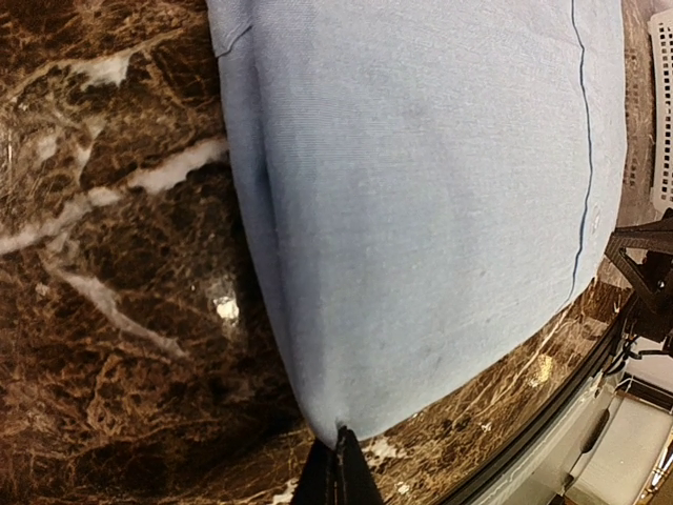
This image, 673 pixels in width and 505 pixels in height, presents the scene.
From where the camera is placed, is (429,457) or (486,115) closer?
(486,115)

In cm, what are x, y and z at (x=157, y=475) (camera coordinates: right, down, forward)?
(-4.7, 6.1, 7.9)

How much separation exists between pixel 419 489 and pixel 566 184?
0.171 meters

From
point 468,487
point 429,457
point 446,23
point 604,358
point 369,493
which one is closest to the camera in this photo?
point 369,493

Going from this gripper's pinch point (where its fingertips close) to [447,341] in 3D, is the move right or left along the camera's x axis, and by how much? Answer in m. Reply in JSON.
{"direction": "right", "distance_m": 0.037}

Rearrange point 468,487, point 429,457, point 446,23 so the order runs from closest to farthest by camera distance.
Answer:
point 446,23 → point 429,457 → point 468,487

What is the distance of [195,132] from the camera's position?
0.222 ft

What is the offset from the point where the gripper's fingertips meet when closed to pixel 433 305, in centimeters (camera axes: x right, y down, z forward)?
(2.9, -3.9, 1.1)

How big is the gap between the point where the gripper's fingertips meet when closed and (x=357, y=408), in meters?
0.012

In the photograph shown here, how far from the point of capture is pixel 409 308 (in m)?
0.097

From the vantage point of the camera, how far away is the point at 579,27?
0.432 feet

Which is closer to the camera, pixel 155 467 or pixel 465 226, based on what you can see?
pixel 155 467

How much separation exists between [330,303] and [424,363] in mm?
45

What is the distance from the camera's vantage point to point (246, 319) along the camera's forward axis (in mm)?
84

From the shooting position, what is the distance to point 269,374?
9.1 cm

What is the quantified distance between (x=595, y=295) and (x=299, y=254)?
297 millimetres

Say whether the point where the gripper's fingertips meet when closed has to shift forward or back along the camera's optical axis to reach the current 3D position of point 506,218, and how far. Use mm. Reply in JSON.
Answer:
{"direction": "forward", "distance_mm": 24}

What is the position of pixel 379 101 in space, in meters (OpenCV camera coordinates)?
(0.012, -0.035, 0.078)

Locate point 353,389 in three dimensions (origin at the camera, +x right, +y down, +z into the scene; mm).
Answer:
(7, 37, 93)

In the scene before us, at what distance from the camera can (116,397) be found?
70mm

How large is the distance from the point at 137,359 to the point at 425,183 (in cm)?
8.3

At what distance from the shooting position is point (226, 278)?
0.079 m

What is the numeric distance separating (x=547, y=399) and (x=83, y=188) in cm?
32.1

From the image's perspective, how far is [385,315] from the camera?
0.093 meters

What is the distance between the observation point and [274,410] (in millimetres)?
95
